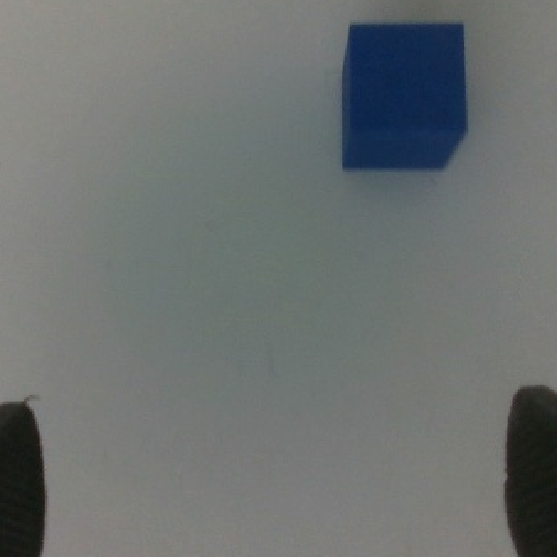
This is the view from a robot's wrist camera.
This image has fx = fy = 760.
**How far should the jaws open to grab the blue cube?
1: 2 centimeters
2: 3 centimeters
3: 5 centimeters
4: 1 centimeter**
3

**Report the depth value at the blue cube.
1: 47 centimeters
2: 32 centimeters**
2

